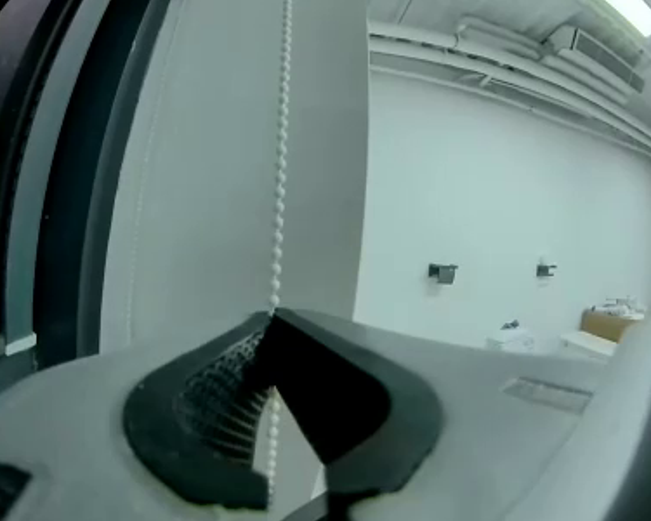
Depth reading at the point at 39,254 in m? -> 0.14 m
Estimate the distance between the camera and the point at 480,257. Use m. -> 1.93 m
what is distance of the point at 415,23 to the camera
Use m. -> 1.40 m
Would the point at 386,11 be more than 0.7 m from the camera in this shot? -> yes
Need depth of the point at 164,66 from the camera. Use m. -> 0.18 m
how far is the point at 32,42 from the point at 39,254 in real life
Use m. -> 0.19 m
How far is the point at 32,42 from where the picture was taken in m? -> 0.08 m
